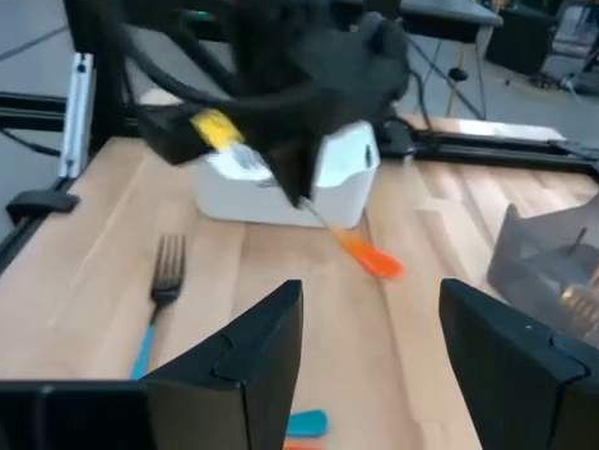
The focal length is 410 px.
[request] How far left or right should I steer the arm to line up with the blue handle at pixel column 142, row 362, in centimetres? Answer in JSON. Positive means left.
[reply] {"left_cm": 15.3}
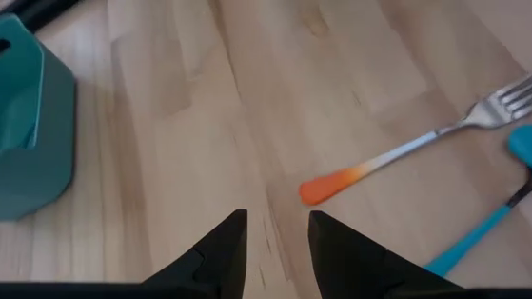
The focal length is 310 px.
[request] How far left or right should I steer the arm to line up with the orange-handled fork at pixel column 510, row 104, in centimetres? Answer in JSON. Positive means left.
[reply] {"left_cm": -14.7}
